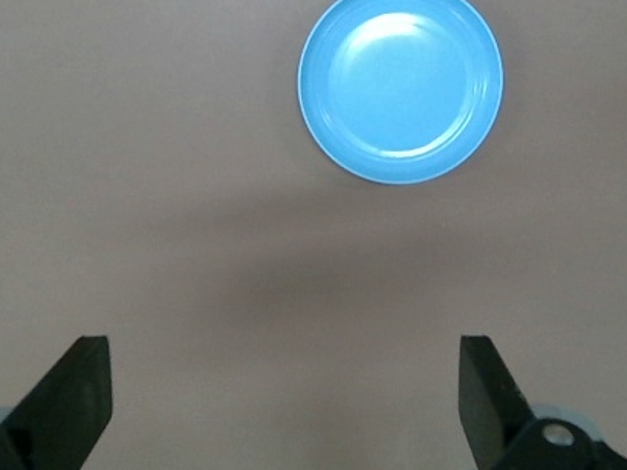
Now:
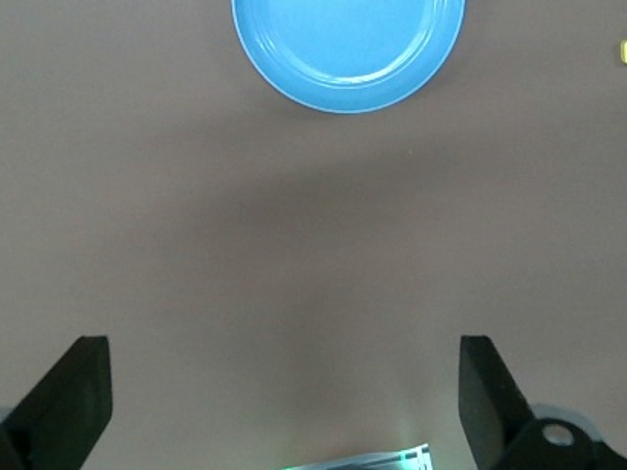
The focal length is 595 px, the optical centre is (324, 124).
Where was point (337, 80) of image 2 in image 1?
[383, 153]
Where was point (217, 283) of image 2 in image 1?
[254, 337]
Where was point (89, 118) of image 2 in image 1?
[156, 171]
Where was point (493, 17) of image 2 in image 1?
[525, 108]
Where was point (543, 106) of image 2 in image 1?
[567, 191]
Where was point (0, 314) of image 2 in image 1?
[44, 352]
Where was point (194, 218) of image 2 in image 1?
[240, 271]
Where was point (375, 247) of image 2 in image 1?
[405, 313]
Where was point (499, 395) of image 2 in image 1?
on the gripper
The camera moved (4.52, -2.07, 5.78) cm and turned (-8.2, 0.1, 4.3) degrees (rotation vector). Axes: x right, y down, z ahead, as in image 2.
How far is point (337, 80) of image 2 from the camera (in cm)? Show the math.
Match in image 1: (383, 153)
Lens distortion: small
Without the rotation = (383, 153) rotated by (8.2, -0.1, -4.3) degrees = (381, 63)
Parallax in x = 381 − 337 = 44 px
Pixels from centre = 381 − 324 = 57 px
Depth = (focal length × move right − pixels from centre × move ahead) ÷ parallax = (595 × 4.52 − 57 × 5.78) ÷ 44 = (2689.4 − 329.46) ÷ 44 = 2359.94 ÷ 44 = 53.6 cm
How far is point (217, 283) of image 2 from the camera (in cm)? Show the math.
Match in image 1: (254, 337)
Lens distortion: small
Without the rotation = (254, 337) rotated by (8.2, -0.1, -4.3) degrees = (268, 250)
Parallax in x = 268 − 217 = 51 px
Pixels from centre = 268 − 324 = -56 px
Depth = (focal length × move right − pixels from centre × move ahead) ÷ parallax = (595 × 4.52 − (-56) × 5.78) ÷ 51 = (2689.4 − (-323.68)) ÷ 51 = 3013.08 ÷ 51 = 59.1 cm
